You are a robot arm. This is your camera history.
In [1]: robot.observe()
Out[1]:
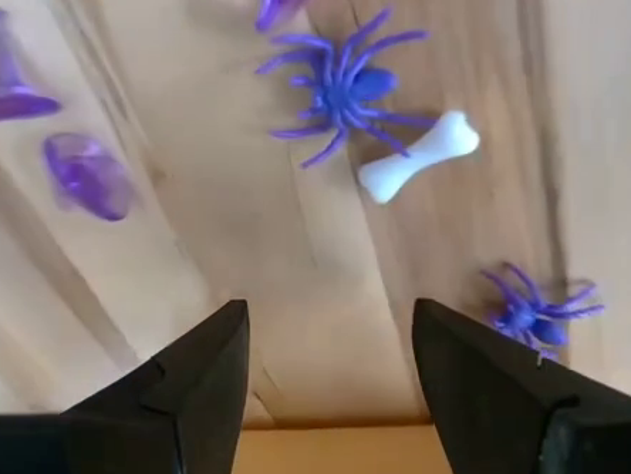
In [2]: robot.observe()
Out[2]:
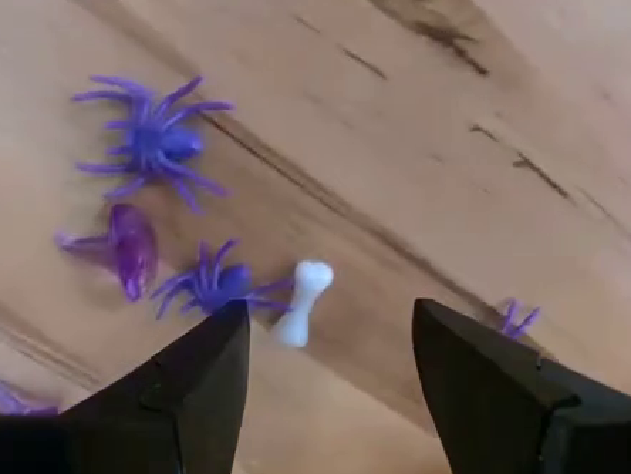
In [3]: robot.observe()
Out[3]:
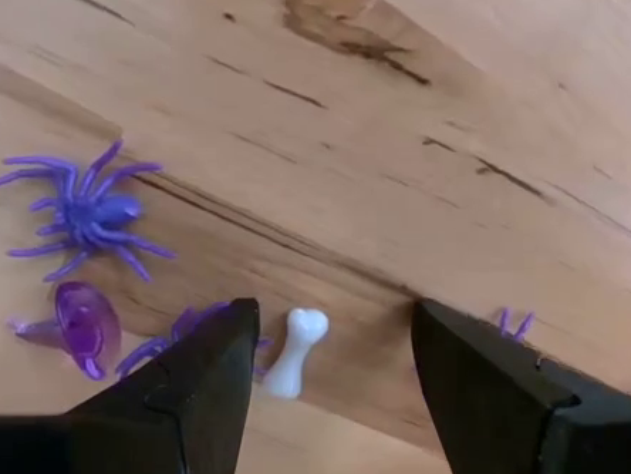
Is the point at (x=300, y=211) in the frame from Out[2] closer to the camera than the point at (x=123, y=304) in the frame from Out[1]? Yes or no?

Yes.

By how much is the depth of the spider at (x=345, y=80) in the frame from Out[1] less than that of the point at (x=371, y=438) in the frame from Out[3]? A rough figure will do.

37 mm.

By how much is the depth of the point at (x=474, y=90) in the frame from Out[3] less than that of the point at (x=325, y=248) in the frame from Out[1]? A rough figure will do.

27 mm.

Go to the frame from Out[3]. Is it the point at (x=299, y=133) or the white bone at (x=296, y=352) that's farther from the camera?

The white bone at (x=296, y=352).

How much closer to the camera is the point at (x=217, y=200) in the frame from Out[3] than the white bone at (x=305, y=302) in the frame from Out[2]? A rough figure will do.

25 mm.

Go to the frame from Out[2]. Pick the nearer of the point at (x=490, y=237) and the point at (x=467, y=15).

The point at (x=467, y=15).

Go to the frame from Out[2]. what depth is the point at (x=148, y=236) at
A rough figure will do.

About 108 mm.

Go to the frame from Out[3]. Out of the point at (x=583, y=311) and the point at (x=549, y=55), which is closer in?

The point at (x=549, y=55).

